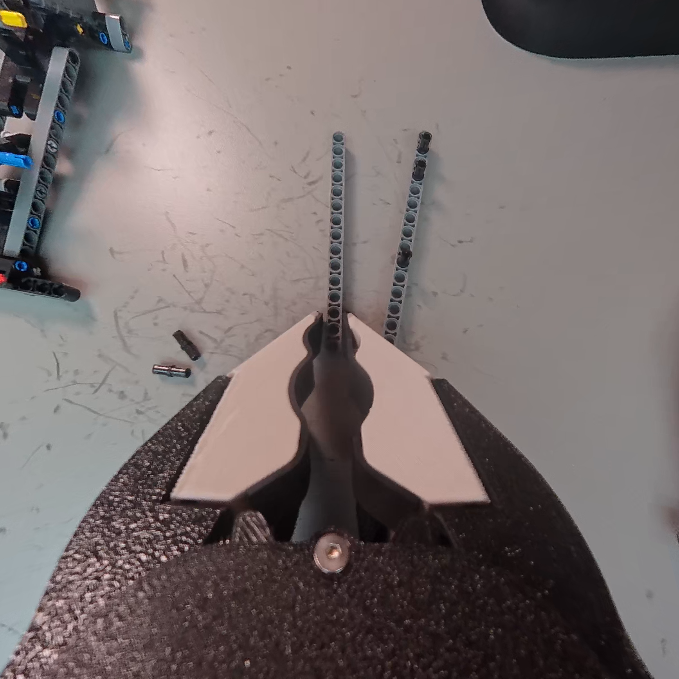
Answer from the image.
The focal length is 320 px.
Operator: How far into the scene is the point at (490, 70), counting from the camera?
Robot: The point at (490, 70) sits 189 mm from the camera.
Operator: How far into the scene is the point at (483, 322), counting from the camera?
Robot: The point at (483, 322) sits 156 mm from the camera.
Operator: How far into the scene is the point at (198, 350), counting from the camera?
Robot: The point at (198, 350) sits 151 mm from the camera.
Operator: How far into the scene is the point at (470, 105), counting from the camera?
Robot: The point at (470, 105) sits 184 mm from the camera.
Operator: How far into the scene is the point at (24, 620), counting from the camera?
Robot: The point at (24, 620) sits 125 mm from the camera.
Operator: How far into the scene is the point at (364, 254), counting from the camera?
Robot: The point at (364, 254) sits 164 mm from the camera.
